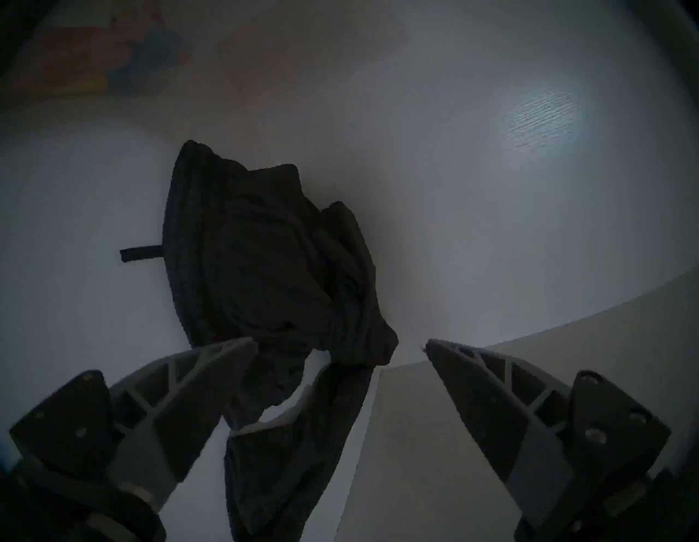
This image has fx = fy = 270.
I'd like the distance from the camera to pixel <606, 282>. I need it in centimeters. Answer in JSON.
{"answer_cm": 33.5}
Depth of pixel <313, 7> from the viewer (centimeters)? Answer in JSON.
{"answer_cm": 32.3}
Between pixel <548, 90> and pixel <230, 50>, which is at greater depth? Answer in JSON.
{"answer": "pixel <230, 50>"}
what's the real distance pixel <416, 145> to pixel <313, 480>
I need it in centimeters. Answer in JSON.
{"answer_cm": 41.0}
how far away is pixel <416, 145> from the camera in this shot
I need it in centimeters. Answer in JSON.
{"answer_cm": 35.9}
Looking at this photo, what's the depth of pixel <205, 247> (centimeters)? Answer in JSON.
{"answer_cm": 21.4}
